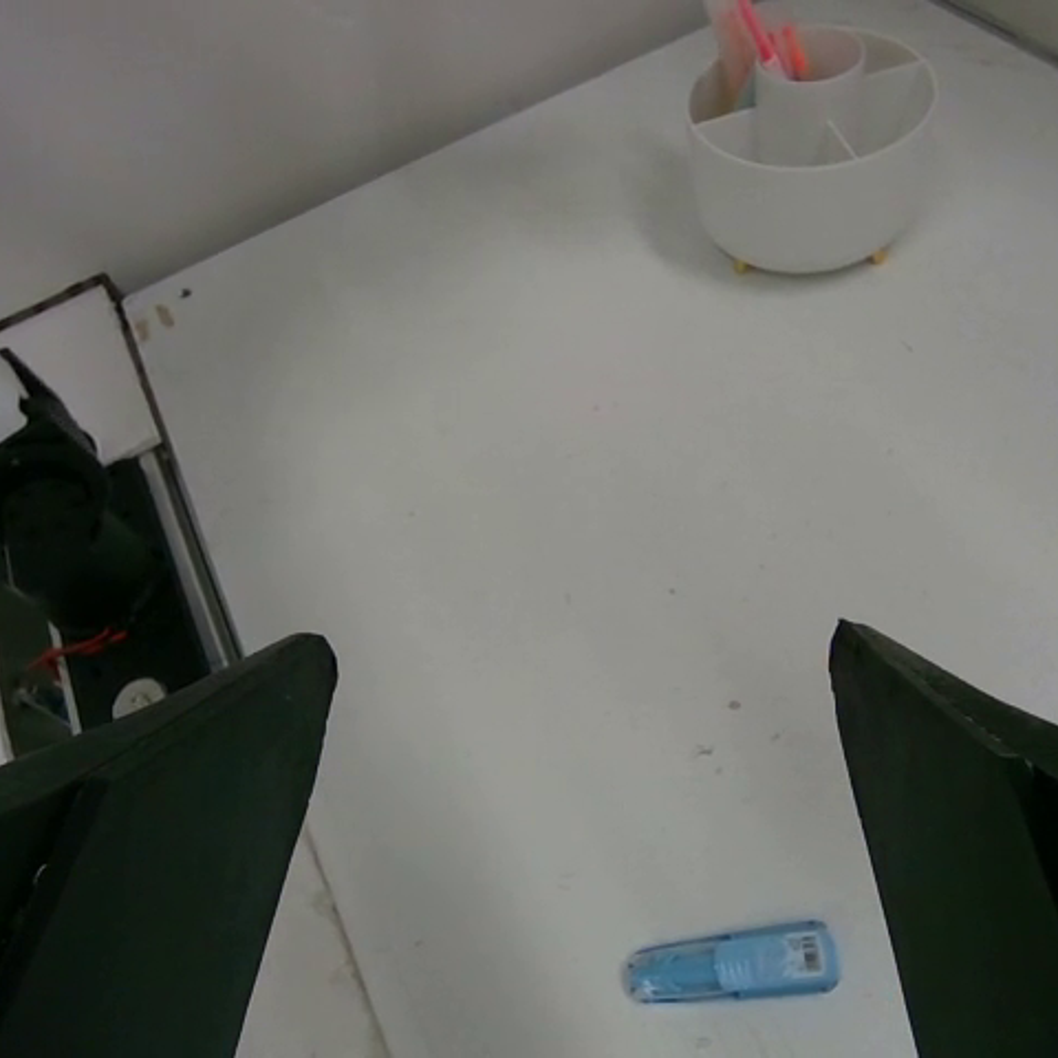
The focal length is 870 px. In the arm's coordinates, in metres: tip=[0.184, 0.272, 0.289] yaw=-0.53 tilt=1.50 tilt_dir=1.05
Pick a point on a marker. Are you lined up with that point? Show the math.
Marker: at (730, 966)
Going straight down, the gripper lands at: (686, 948)
Error right in the picture ≈ 0.018 m
Error up in the picture ≈ -0.008 m
Picture right, in the arm's axes = (cos(yaw), sin(yaw)) = (cos(-0.53), sin(-0.53)) = (0.863, -0.506)
Picture up, in the arm's axes = (-sin(yaw), cos(yaw)) = (0.506, 0.863)
Move = error right × picture right + error up × picture up = 0.018 × (0.863, -0.506) + (-0.008) × (0.506, 0.863) = (0.011, -0.016) m
Target = tip + move = (0.184, 0.272) + (0.011, -0.016) = (0.195, 0.256) m
Length of the move = √(0.011² + (-0.016)²) = 0.019 m
Lined up (within 0.02 m)? 0.019 < 0.02, so yes
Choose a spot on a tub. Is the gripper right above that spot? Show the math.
Tub: at (818, 170)
Going straight down, the gripper lands at: (686, 948)
Error right in the picture ≈ 0.102 m
Error up in the picture ≈ 0.374 m
Picture right, in the arm's axes = (cos(yaw), sin(yaw)) = (cos(-0.53), sin(-0.53)) = (0.863, -0.506)
Picture up, in the arm's axes = (-sin(yaw), cos(yaw)) = (0.506, 0.863)
Move = error right × picture right + error up × picture up = 0.102 × (0.863, -0.506) + 0.374 × (0.506, 0.863) = (0.277, 0.271) m
Target = tip + move = (0.184, 0.272) + (0.277, 0.271) = (0.461, 0.543) m
Length of the move = √(0.277² + 0.271²) = 0.388 m
Lined up (within 0.02 m)? 0.388 ≥ 0.02, so no
